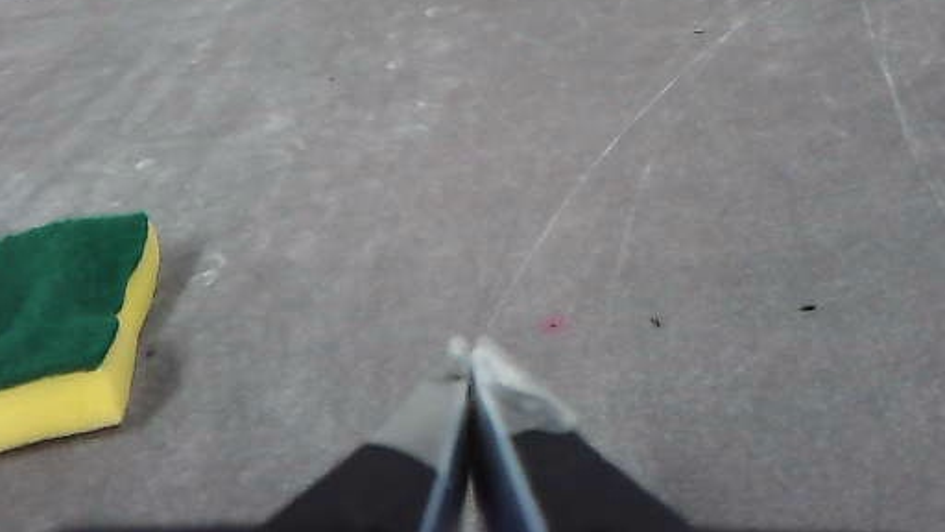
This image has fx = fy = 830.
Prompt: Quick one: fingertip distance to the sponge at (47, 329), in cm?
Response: 21.8 centimeters

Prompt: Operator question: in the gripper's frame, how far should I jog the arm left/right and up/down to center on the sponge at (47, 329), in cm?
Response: left 14.8 centimeters; down 7.4 centimeters

